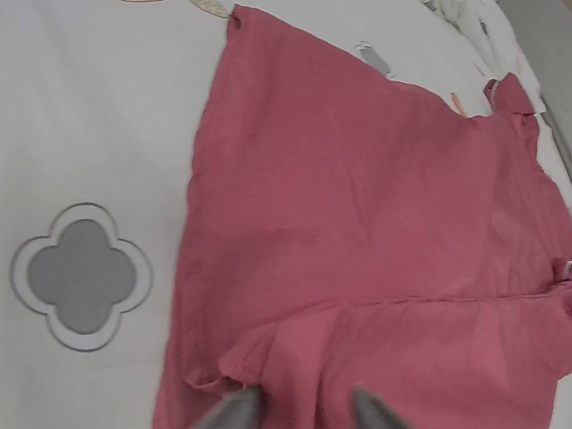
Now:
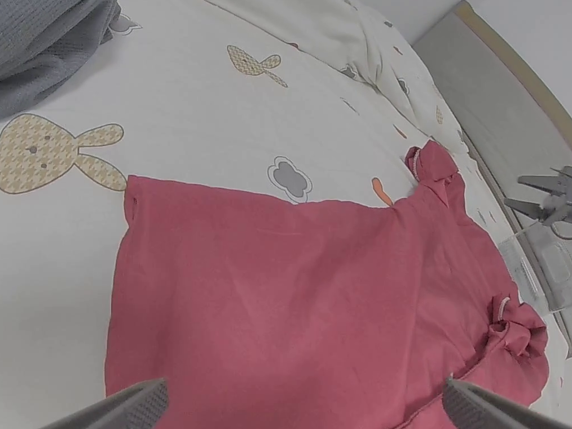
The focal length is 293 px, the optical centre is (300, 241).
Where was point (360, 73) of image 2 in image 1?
[442, 8]
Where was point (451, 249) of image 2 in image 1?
[520, 183]
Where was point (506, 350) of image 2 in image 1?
[567, 306]
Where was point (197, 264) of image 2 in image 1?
[292, 83]
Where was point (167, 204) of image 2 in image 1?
[269, 31]
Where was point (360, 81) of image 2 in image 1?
[441, 16]
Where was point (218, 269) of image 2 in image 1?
[311, 94]
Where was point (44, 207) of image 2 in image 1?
[152, 16]
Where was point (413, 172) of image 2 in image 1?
[490, 102]
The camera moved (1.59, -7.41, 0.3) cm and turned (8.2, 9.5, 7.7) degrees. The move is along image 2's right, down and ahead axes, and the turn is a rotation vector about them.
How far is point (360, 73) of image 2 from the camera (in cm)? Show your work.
In image 1: (442, 8)
Lens distortion: too large to triangulate
Estimated depth ~ 53.9 cm
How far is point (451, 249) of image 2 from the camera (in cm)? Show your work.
In image 1: (520, 183)
Lens distortion: too large to triangulate
Estimated depth ~ 39.4 cm
